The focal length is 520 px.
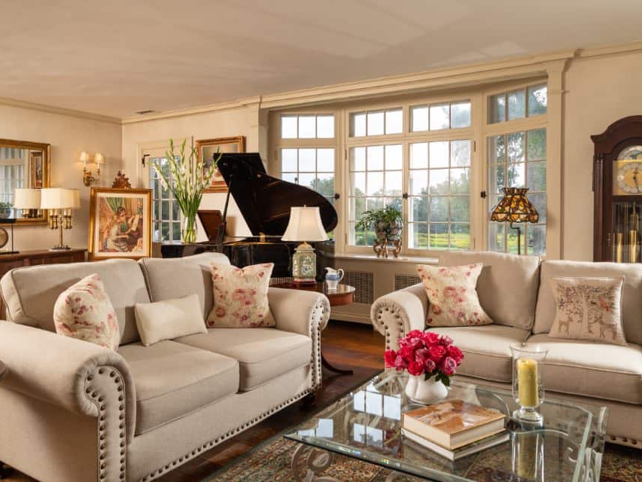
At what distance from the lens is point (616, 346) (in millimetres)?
2966

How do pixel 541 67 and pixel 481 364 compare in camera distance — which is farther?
pixel 541 67

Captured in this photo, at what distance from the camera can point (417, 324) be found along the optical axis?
3269 millimetres

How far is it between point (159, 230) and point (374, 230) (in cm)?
300

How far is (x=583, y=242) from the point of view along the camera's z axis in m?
4.40

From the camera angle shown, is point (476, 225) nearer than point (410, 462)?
No

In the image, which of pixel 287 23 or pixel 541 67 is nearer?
pixel 287 23

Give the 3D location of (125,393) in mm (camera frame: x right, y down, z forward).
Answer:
(-774, 603, 2040)

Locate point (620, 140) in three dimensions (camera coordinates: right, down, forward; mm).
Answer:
(2252, -757, 4071)

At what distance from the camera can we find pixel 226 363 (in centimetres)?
259

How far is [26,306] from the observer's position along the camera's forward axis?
2.49 metres

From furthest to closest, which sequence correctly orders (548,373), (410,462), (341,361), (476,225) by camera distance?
(476,225) > (341,361) > (548,373) > (410,462)

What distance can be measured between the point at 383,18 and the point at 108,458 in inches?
121

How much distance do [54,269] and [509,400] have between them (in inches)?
89.6

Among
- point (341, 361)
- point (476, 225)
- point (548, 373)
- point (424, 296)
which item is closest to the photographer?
point (548, 373)

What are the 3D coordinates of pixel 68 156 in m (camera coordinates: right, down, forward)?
(-3.11, -1.05, 6.34)

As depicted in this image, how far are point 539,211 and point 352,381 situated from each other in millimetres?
2397

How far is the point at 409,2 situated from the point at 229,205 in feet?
11.4

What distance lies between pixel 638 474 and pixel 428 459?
1.38 m

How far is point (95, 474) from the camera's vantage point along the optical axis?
1.97 meters

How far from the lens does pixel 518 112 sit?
5059 millimetres

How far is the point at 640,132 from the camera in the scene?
158 inches

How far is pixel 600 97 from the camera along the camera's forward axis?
4.31 m
